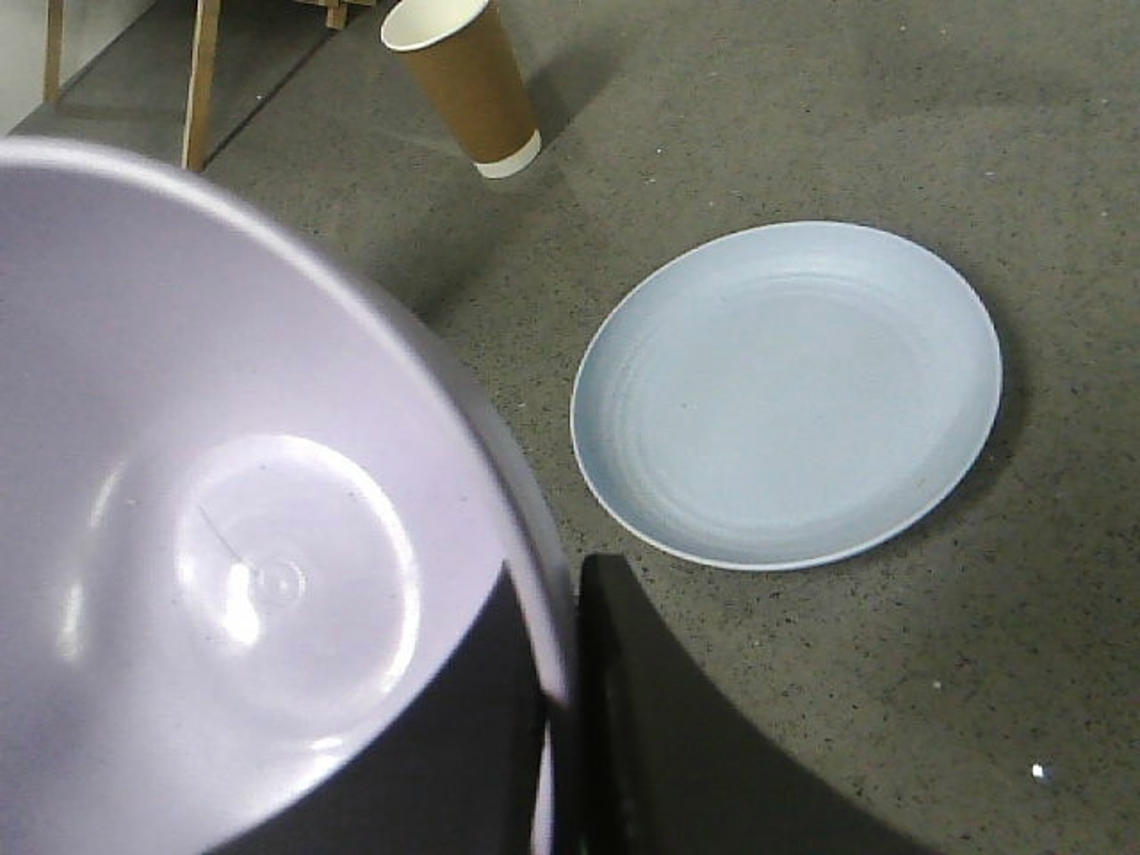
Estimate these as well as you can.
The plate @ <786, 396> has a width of 21.8 cm.
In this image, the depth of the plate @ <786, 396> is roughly 47.0 cm.
